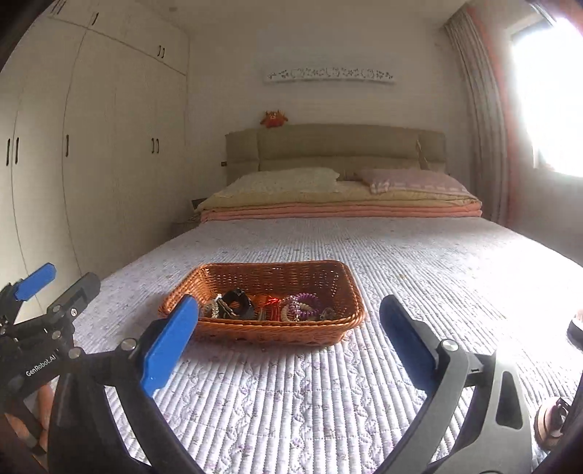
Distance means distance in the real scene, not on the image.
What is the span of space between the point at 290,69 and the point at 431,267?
1910mm

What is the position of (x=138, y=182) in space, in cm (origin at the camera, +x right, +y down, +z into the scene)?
(-112.4, -40.4, 135.3)

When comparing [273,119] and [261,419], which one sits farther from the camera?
[273,119]

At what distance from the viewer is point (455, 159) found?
1.63 meters

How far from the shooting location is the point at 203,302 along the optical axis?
15.19 inches

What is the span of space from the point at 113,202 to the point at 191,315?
1.53m

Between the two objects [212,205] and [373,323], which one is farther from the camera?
[212,205]

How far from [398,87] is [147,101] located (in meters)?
2.15

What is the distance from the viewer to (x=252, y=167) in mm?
1741

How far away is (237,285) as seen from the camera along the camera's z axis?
1.405 feet

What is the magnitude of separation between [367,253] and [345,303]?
0.36 metres

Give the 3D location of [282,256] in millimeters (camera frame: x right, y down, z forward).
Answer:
(-24, 55, 653)

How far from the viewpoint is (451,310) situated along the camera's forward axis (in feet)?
1.04

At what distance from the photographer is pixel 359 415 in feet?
0.57

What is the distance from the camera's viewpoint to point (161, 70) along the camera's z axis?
1.32 metres

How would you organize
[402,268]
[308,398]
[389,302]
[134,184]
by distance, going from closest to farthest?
[389,302] → [308,398] → [402,268] → [134,184]

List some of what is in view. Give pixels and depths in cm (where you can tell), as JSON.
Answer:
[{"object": "red cord", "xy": [271, 302]}, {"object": "brown wicker basket", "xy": [277, 269], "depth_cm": 41.9}, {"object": "purple coil band", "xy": [304, 304]}]

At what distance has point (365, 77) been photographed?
59.43 inches
